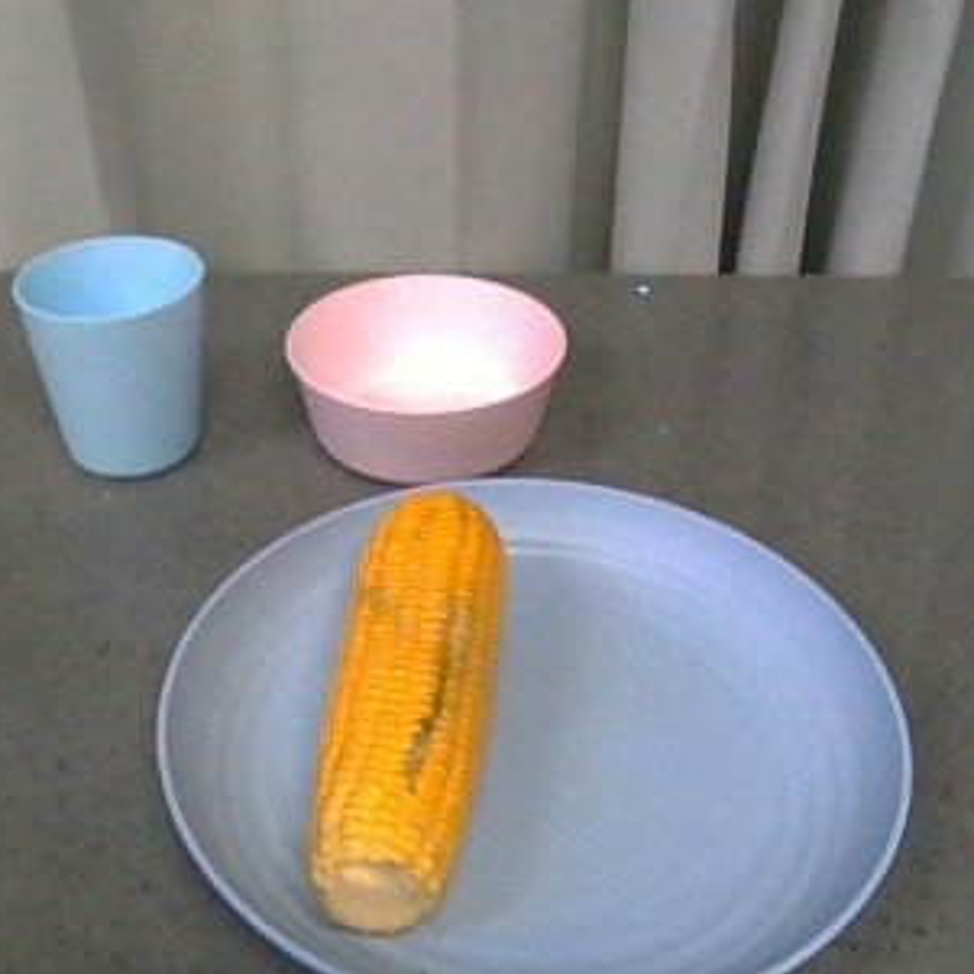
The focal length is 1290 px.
Query: Going by the image alone, is the corn on the right or the left of the plate at column 694, row 800?
Result: Left.
Query: Is the corn narrow enough for the robot's fingers, which open to 0.9 inches? (yes/no)
Result: No.
